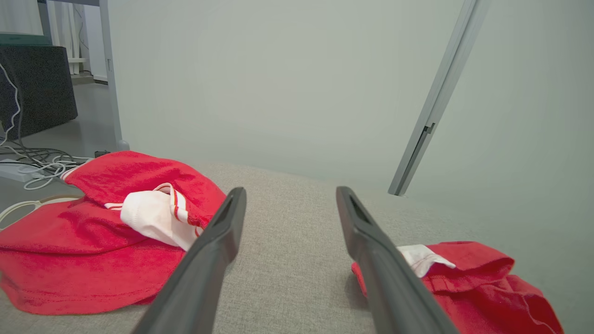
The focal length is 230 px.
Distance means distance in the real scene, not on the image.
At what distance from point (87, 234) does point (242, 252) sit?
0.163m

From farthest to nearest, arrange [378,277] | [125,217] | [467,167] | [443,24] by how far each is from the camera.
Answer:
[467,167] → [443,24] → [125,217] → [378,277]

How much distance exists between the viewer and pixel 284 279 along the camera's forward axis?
0.766 feet

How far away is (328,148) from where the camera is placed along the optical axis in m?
0.632

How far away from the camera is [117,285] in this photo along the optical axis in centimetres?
20.0

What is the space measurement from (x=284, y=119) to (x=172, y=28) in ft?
1.122

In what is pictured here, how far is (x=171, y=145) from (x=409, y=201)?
2.078ft

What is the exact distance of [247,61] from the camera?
21.58 inches

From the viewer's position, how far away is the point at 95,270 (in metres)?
0.210

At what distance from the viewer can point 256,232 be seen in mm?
284

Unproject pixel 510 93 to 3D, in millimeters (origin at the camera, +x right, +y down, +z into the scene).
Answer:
(543, -175, 544)

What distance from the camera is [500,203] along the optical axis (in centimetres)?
67.5

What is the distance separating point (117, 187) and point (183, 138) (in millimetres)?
395

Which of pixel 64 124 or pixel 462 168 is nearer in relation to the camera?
pixel 462 168

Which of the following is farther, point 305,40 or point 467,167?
point 467,167

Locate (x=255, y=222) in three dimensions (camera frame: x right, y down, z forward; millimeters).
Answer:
(-51, 81, 299)

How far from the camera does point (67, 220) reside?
244 millimetres
